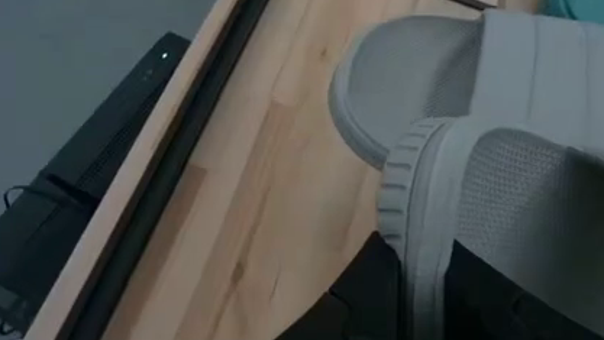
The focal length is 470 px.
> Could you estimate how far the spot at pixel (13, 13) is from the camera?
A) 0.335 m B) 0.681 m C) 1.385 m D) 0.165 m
C)
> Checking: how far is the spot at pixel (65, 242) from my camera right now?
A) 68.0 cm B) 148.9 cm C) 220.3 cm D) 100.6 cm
A)
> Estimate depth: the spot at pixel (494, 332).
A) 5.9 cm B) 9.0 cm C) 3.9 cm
A)
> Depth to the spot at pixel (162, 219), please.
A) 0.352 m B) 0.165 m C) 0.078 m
A)
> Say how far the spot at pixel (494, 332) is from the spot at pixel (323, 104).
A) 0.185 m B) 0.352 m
B)
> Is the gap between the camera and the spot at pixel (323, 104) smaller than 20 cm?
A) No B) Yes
A)
